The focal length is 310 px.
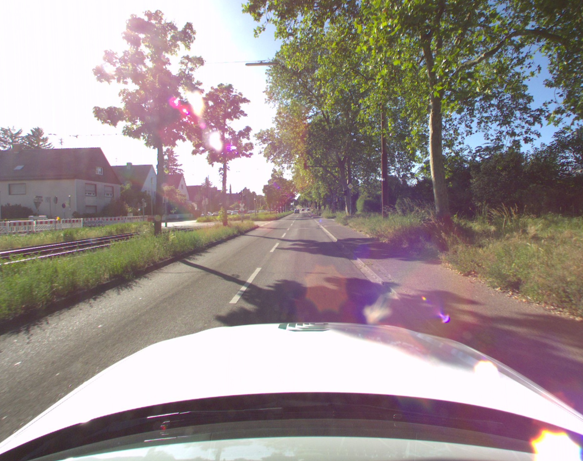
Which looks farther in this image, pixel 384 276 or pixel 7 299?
pixel 384 276

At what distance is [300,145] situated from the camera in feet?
85.1

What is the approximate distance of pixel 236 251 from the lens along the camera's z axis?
11.3 meters

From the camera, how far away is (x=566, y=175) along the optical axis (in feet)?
47.6

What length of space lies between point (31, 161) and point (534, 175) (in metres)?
57.9

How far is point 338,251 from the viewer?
1088cm

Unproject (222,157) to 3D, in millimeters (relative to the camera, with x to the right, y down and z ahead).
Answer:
(-4725, -4950, 20889)

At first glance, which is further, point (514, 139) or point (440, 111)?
point (514, 139)

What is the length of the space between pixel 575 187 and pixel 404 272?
14.5 meters

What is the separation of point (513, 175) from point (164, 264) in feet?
53.5

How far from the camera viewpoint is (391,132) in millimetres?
13385

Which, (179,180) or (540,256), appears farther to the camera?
(179,180)

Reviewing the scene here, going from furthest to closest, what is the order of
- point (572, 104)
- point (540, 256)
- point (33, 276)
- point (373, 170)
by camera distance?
1. point (373, 170)
2. point (572, 104)
3. point (33, 276)
4. point (540, 256)

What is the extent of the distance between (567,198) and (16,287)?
1820cm

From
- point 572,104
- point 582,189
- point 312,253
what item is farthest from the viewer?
point 582,189

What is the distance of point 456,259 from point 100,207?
51.6m

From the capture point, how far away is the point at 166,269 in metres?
8.19

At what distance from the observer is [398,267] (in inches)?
281

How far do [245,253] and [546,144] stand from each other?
13606 mm

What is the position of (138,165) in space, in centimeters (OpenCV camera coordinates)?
(-3087, -1310, 6189)

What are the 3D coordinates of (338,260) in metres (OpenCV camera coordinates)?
(1.35, 0.84, 8.99)

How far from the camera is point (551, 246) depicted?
210 inches

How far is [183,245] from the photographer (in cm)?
1085
